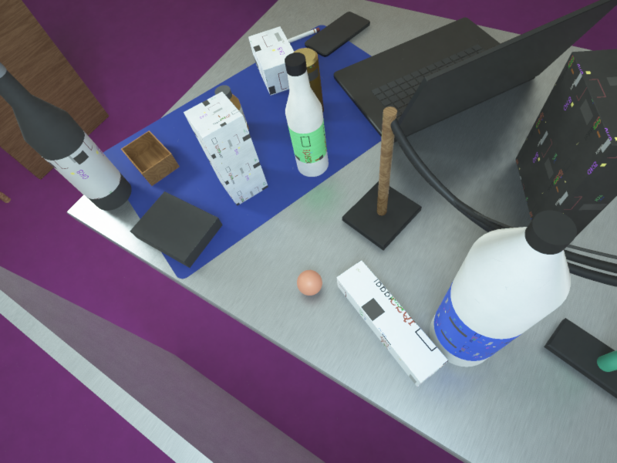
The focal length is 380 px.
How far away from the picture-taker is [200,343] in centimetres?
136.2

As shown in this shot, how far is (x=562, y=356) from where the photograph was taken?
514 mm

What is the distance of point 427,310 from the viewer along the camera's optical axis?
22.74 inches

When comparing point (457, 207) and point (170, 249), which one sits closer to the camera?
point (457, 207)

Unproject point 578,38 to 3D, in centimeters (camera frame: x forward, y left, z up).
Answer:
(65.9, -46.2, 33.1)

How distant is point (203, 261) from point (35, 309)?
244 millimetres

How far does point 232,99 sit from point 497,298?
58.9 centimetres

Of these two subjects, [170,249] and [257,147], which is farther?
[257,147]

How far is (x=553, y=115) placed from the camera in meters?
0.555

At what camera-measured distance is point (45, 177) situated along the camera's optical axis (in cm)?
186.0

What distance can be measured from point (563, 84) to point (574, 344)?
35.3 cm

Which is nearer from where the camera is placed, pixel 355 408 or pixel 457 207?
pixel 457 207

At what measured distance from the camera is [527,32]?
1.784 feet

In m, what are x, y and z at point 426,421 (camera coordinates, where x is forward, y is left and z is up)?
(0.506, -0.156, -0.250)

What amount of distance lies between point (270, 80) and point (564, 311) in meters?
0.681

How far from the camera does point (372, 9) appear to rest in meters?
0.962

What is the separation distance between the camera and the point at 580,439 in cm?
47.7
